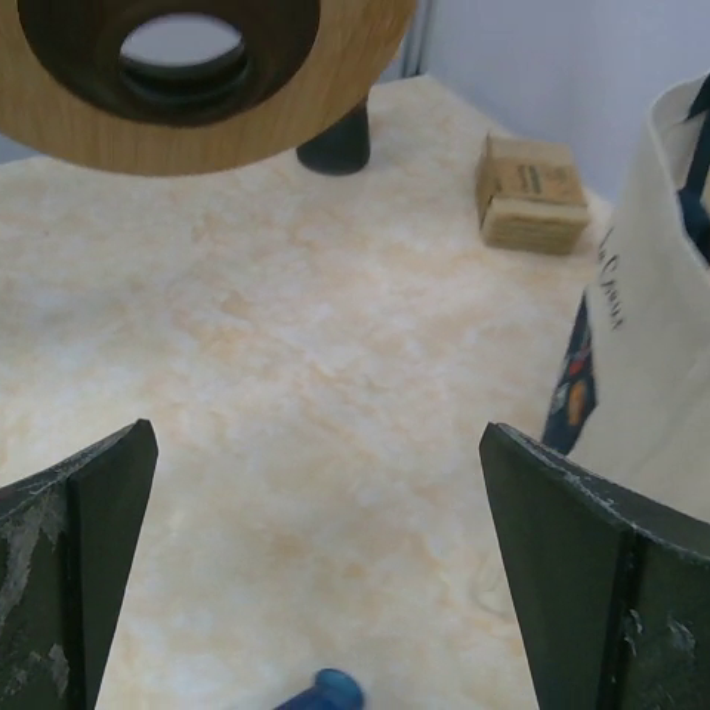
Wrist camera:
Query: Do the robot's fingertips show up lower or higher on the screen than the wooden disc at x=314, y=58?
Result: The robot's fingertips are lower in the image.
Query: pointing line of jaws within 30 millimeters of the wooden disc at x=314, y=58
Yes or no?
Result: No
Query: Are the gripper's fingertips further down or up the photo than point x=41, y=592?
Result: In the photo, the gripper's fingertips appear further up.
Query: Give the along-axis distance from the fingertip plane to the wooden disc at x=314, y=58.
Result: Estimated 3.0 inches.
